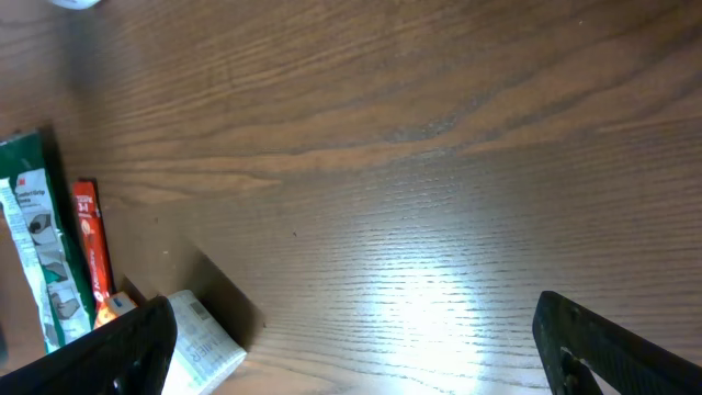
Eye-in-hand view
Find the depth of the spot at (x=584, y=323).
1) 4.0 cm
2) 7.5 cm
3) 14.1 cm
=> 2) 7.5 cm
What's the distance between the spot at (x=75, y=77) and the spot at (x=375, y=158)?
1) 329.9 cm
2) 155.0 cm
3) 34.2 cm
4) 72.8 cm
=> 3) 34.2 cm
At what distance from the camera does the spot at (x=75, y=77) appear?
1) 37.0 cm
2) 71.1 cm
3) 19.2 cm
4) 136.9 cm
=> 1) 37.0 cm
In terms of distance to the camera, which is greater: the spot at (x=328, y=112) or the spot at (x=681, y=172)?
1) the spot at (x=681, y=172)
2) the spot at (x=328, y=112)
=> 2) the spot at (x=328, y=112)
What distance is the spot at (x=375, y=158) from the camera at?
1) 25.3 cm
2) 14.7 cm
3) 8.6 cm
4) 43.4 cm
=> 1) 25.3 cm
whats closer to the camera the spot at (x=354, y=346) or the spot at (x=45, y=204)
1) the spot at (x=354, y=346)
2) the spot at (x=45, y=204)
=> 1) the spot at (x=354, y=346)
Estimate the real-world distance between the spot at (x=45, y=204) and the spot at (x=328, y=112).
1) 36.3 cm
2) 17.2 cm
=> 1) 36.3 cm
